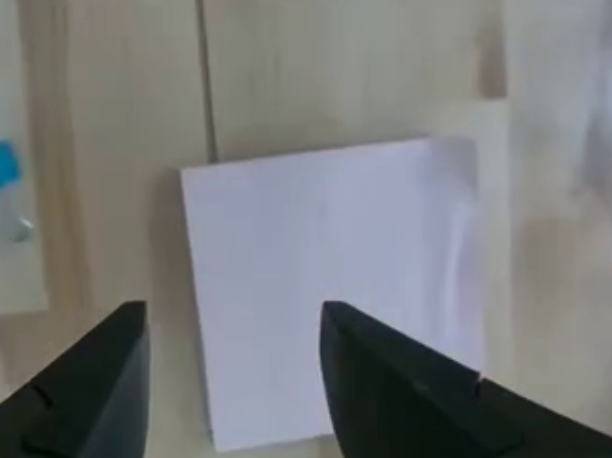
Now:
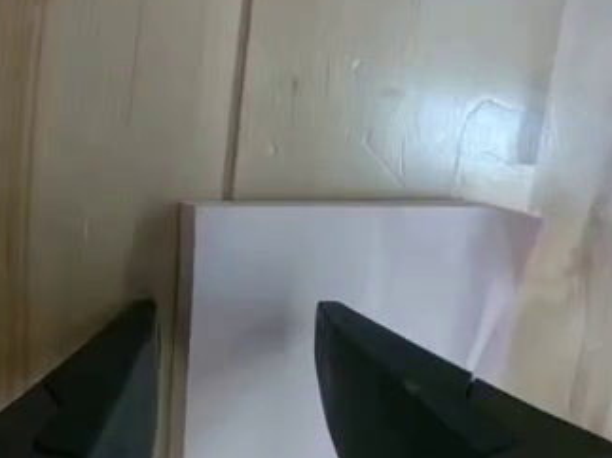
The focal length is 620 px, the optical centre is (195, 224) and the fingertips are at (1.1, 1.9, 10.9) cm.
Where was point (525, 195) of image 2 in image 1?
[502, 116]
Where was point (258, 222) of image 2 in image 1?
[235, 178]
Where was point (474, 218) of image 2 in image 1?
[422, 150]
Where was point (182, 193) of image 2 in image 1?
[178, 158]
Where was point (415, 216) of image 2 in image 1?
[366, 155]
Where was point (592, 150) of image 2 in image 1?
[573, 69]
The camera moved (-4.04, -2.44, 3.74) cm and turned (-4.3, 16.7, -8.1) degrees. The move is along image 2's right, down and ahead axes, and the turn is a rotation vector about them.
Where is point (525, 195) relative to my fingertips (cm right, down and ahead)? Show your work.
Match in image 1: (502, 116)
Lens distortion: small
Corrected for the turn = (502, 116) rotated by (4.3, -16.7, 8.1) degrees = (317, 109)
Shift in x = 317 - 525 = -208 px
Pixels from centre = 317 - 195 = 122 px
Depth = (focal length * move right - pixels from centre * move ahead) / shift = (620 * (-4.04) - 122 * 3.74) / (-208) = (-2504.8 - 456.28) / (-208) = -2961.08 / (-208) = 14.2 cm
Right of the camera = (x - centre x) * depth / focal length = (525 - 195) * 14.2 / 620 = 7.6 cm
Down from the camera = (y - centre y) * depth / focal length = (195 - 224) * 14.2 / 620 = -0.7 cm
From the fingertips = (right, down, depth) - fingertips = (7.6, -0.7, 14.2) - (1.1, 1.9, 10.9) = (6.5, -2.6, 3.3) cm
Between the fingers? no
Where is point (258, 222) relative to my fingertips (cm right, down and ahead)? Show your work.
Match in image 1: (235, 178)
Lens distortion: small
Corrected for the turn = (235, 178) rotated by (4.3, -16.7, 8.1) degrees = (62, 122)
Shift in x = 62 - 258 = -196 px
Pixels from centre = 62 - 195 = -133 px
Depth = (focal length * move right - pixels from centre * move ahead) / shift = (620 * (-4.04) - (-133) * 3.74) / (-196) = (-2504.8 - (-497.42)) / (-196) = -2007.38 / (-196) = 10.2 cm
Right of the camera = (x - centre x) * depth / focal length = (258 - 195) * 10.2 / 620 = 1.0 cm
Down from the camera = (y - centre y) * depth / focal length = (222 - 224) * 10.2 / 620 = 0.0 cm
From the fingertips = (right, down, depth) - fingertips = (1.0, 0.0, 10.2) - (1.1, 1.9, 10.9) = (-0.1, -1.9, -0.7) cm
Between the fingers? no
